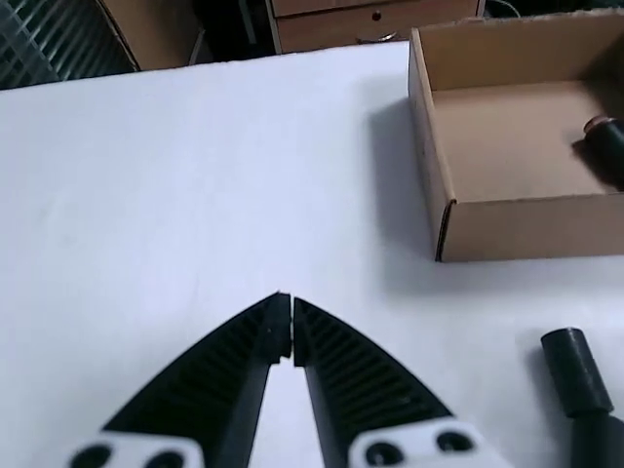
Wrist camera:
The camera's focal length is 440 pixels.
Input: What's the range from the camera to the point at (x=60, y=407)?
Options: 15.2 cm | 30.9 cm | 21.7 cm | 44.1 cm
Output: 21.7 cm
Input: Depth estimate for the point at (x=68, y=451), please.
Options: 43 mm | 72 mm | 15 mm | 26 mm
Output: 72 mm
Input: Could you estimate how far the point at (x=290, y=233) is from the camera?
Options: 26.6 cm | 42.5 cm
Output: 26.6 cm
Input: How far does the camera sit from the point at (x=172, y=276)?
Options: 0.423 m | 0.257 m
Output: 0.257 m
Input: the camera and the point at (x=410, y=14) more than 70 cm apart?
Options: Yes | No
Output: Yes
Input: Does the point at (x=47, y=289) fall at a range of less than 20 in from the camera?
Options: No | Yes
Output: Yes
